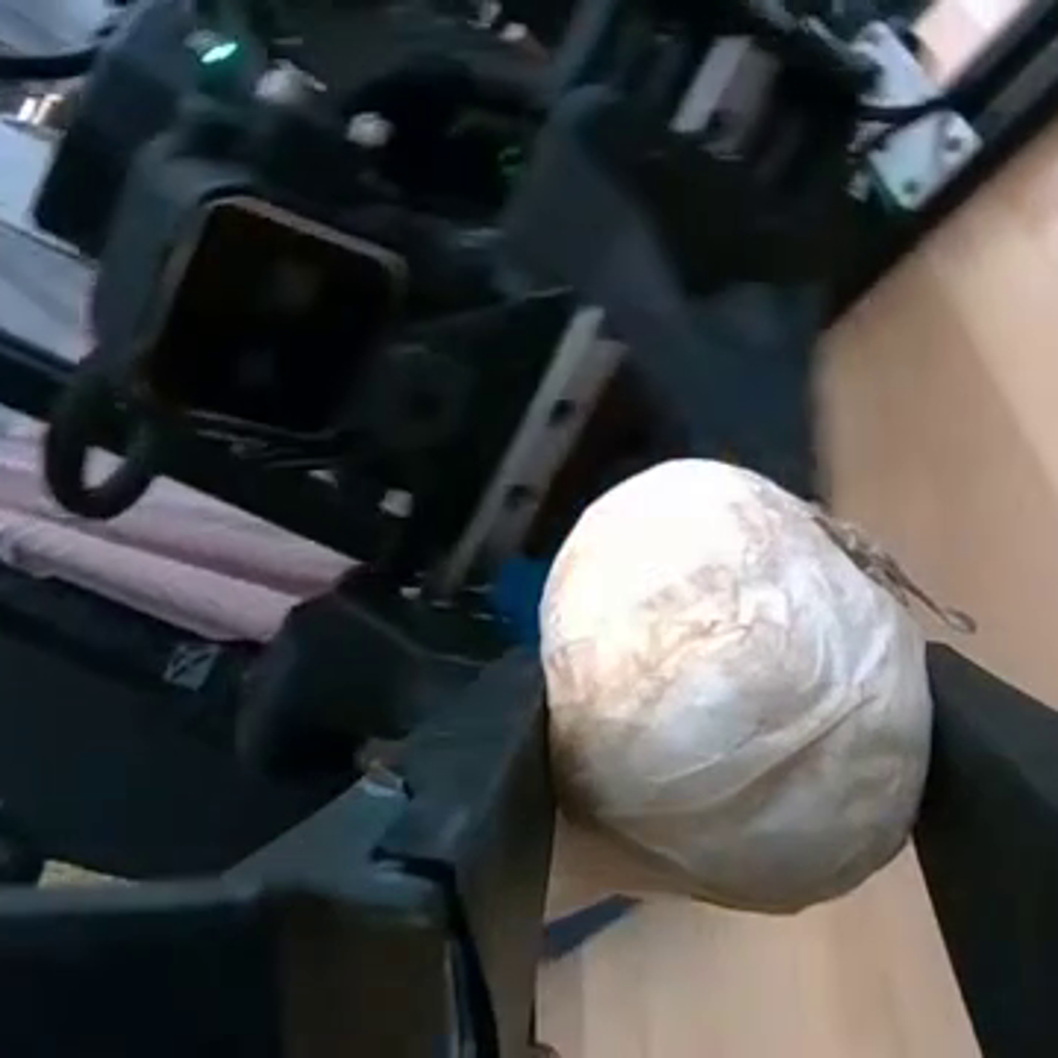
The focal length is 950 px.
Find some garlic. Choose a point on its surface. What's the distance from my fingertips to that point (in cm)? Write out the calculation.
Where the fingertips would meet: at (732, 691), depth ≈ 10.9 cm
Garlic: at (739, 683), depth ≈ 8.3 cm
Ahead = object depth − fingertip depth = 8.3 − 10.9 = -2.6 cm
Right of the fingertips ≈ -0.2 cm
Down from the fingertips ≈ -0.5 cm
Total distance = √(ahead² + right² + down²) = √((-2.6)² + (-0.2)² + (-0.5)²) = 2.7 cm
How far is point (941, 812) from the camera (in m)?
0.090
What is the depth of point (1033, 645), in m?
0.381
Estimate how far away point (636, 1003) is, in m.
0.469
